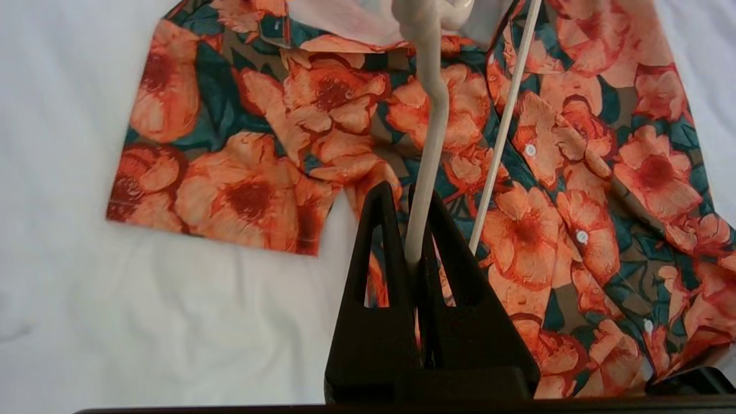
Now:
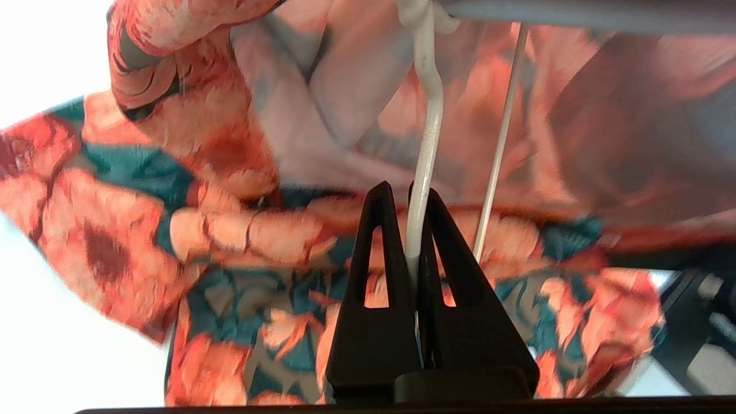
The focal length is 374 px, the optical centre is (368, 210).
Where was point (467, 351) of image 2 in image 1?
on the gripper
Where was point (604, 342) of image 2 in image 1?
[702, 326]
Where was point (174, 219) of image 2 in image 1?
hidden
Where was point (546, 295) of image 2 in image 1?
[662, 279]
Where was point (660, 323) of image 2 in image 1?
out of view
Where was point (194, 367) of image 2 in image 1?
hidden
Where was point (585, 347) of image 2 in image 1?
[686, 327]
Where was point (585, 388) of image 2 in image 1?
[683, 362]
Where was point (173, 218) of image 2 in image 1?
hidden
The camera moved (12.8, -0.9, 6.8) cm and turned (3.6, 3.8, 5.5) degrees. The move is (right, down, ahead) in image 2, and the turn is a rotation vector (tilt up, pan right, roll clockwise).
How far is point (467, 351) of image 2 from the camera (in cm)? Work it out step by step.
In image 1: it moves with the camera, so can't triangulate
Depth by eye: about 7.3 cm
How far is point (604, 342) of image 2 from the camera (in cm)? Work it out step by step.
In image 1: (702, 326)
Lens distortion: small
With the camera's turn undone = (702, 326) rotated by (-3.6, -3.8, -5.5) degrees = (675, 314)
Disparity in x = 675 - 604 = 71 px
Pixels from centre = 675 - 368 = 307 px
Depth = (focal length * move right - pixels from centre * move ahead) / disparity = (374 * 12.8 - 307 * 6.8) / 71 = (4787.2 - 2087.6) / 71 = 2699.6 / 71 = 38.0 cm
